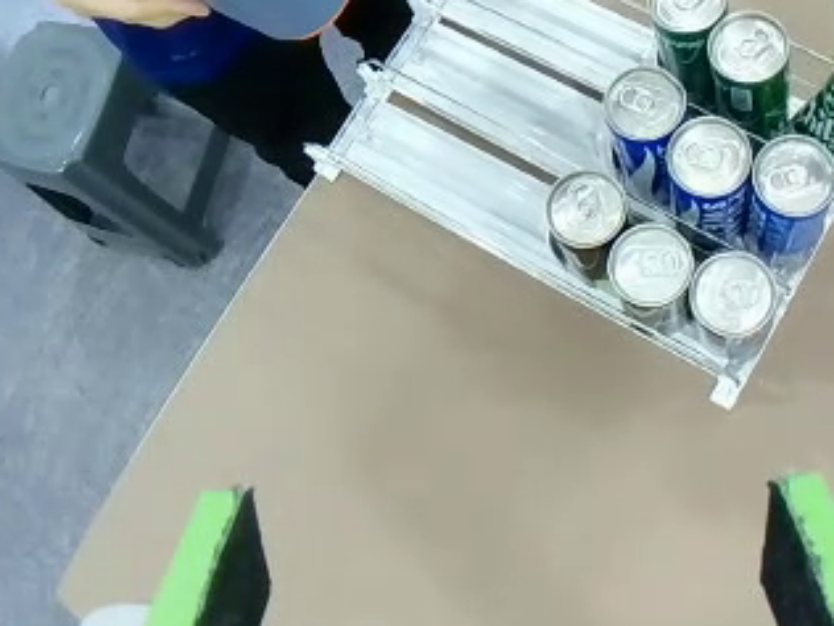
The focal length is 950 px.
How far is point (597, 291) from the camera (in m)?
0.687
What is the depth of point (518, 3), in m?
0.775
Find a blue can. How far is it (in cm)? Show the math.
Position in the image: (708, 149)
Edge pixels: (671, 183), (748, 183)
Size in pixels = 748 - 671 = 77 px
True size ≈ 4.6 cm
Distance = focal length · true size / size in pixels = 950 · 4.6 / 77 = 56.8 cm
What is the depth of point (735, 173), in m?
0.555
